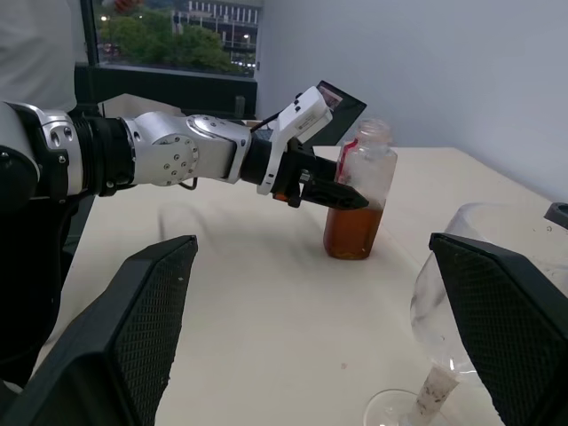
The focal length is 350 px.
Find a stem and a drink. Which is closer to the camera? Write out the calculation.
Stem: pixel (440, 382), depth ≈ 22.2 cm
Drink: pixel (351, 230), depth ≈ 40.1 cm
Depths: 22.2 < 40.1
Closer: stem
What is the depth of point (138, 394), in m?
0.064
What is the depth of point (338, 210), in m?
0.392
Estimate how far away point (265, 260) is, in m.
0.399
